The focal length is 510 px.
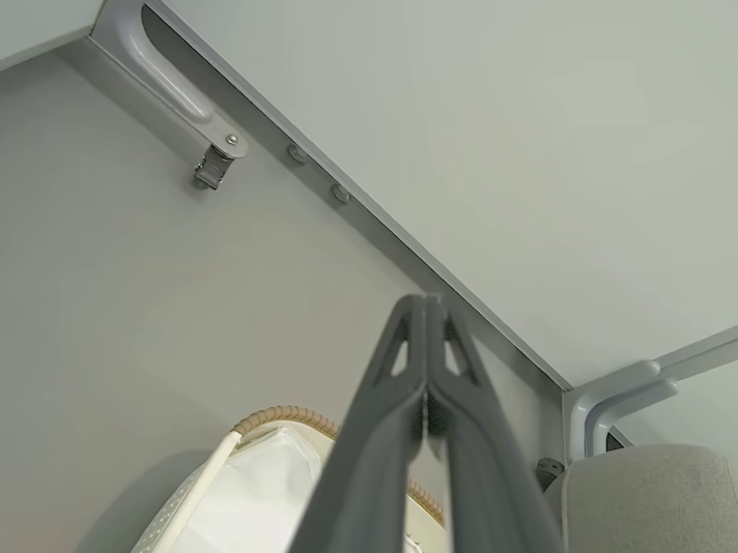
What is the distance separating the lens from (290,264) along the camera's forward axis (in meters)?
0.720

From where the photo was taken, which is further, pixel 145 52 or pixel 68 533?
pixel 145 52

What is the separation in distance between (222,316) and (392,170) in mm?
319

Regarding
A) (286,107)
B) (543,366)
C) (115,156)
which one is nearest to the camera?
(115,156)

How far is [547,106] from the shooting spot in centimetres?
62.5

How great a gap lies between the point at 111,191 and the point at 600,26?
0.591 metres

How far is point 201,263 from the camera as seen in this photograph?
627 mm

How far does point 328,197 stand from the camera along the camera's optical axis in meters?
0.843

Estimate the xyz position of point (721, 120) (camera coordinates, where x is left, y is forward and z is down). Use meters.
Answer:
(-0.433, 0.579, -0.193)

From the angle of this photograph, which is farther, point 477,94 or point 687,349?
point 687,349

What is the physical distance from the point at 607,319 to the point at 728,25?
0.456 m

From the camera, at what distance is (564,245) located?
74.3 cm

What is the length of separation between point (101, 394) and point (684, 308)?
80.2 centimetres

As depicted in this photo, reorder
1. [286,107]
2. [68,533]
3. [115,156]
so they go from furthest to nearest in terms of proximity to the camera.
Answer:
1. [286,107]
2. [115,156]
3. [68,533]

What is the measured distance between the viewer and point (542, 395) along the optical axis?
3.222 ft

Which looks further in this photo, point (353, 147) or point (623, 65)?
point (353, 147)

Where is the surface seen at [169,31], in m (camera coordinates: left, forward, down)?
(0.277, 0.721, -0.343)

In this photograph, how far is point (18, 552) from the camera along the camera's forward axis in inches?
15.52

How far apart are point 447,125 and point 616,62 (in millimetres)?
219

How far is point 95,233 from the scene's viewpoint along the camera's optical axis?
1.841ft

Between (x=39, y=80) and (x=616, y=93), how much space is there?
685mm

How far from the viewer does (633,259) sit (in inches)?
28.66

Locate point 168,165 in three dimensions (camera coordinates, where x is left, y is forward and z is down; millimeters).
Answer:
(256, 667, -144)
